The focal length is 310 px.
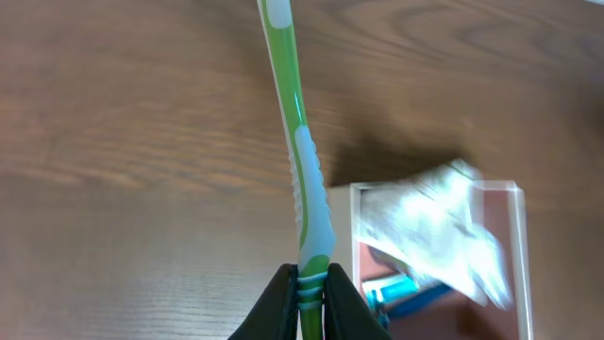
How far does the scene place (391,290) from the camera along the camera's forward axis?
370 mm

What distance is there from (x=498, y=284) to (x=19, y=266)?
1.685 ft

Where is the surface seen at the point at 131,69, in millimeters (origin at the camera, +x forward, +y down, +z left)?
(347, -116, 197)

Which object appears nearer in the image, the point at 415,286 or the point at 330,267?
the point at 330,267

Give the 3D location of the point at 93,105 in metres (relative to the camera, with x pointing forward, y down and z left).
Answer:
(0.335, -0.072, 0.232)

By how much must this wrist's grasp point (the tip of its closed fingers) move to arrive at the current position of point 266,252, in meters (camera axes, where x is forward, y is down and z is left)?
(0.262, 0.062, 0.043)

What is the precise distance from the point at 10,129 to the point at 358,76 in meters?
0.396

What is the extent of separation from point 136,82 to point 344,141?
0.836ft

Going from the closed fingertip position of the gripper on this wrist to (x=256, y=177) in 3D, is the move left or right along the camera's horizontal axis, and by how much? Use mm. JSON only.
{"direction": "left", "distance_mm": 56}

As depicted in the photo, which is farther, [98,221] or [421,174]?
[421,174]

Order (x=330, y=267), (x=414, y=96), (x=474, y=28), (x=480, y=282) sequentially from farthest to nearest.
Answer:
(x=474, y=28) > (x=414, y=96) > (x=480, y=282) > (x=330, y=267)

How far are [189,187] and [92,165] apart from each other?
4.06 inches

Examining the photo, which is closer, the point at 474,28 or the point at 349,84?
the point at 349,84

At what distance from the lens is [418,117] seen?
0.416 meters

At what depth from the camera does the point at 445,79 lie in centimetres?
43.1

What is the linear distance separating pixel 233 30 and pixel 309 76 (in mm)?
108

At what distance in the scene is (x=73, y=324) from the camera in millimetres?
311

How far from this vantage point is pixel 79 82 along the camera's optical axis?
13.18 inches

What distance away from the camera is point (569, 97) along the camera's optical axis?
1.552 ft

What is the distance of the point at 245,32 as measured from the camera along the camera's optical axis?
0.378 meters

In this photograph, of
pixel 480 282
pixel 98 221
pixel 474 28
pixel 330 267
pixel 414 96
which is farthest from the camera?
pixel 474 28

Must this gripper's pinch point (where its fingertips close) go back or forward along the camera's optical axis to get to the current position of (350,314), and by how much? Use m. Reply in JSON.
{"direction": "back", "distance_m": 0.032}

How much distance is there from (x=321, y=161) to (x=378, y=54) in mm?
169

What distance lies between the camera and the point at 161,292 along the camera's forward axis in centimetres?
33.0

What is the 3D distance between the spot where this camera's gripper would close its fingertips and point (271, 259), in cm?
27.4

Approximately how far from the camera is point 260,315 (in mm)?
66

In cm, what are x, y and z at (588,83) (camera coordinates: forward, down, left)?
(48.3, -13.9, -45.3)
